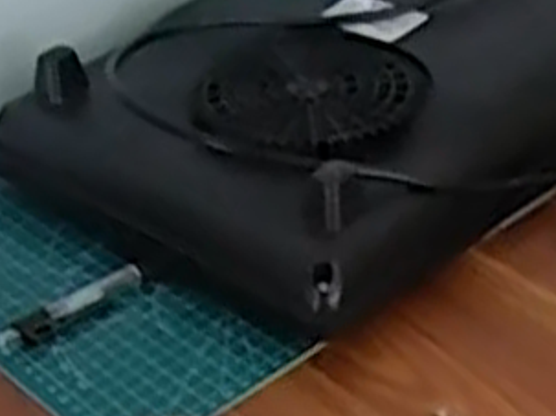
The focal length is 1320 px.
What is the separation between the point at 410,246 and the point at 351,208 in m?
0.041

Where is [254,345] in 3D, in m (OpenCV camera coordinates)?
(-0.012, 0.066, 0.637)

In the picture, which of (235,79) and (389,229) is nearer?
(389,229)

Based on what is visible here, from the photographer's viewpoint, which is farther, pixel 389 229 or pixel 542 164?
pixel 542 164

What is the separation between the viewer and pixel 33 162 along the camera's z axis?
74.8cm

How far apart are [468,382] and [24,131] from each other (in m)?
0.298

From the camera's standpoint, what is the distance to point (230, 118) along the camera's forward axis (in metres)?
0.705

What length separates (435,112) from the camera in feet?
2.309

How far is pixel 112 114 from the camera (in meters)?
0.729

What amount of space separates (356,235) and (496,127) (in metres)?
0.124

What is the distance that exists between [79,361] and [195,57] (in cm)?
19.6

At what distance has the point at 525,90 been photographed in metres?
0.728

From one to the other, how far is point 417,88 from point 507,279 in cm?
12.0

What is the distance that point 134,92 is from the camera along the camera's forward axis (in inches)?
28.17

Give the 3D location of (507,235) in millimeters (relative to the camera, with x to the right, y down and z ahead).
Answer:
(116, 14, 688)

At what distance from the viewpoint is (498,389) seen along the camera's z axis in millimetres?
597

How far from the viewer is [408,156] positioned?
0.677m

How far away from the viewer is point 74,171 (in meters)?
0.741

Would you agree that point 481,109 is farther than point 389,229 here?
Yes

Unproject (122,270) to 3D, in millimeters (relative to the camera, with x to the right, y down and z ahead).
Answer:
(-80, 32, 673)

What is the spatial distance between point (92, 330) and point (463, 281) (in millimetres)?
183
